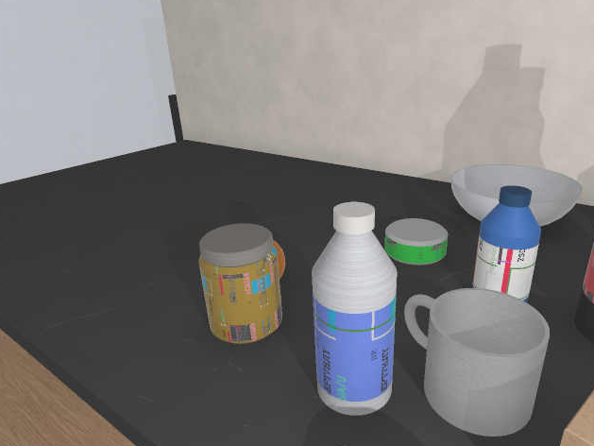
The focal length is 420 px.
The jar at (241, 283) and the surface at (55, 50) sit about 2280 millimeters from each other.
As for the bowl at (515, 176) and the jar at (241, 283), the farther away is the bowl.
The camera sees the bottle at (354, 315) at a depth of 298 millimeters.
The z-distance from the camera to the surface at (518, 345) is 345 millimeters.
The depth at the surface at (168, 134) is 2632 millimeters.
Between the mug at (475, 375) and the surface at (455, 132), the distance is 614 millimeters.
From the lens, the mug at (475, 375) is about 292 millimeters away.
The distance between the lens and the surface at (455, 132) is 804 millimeters.
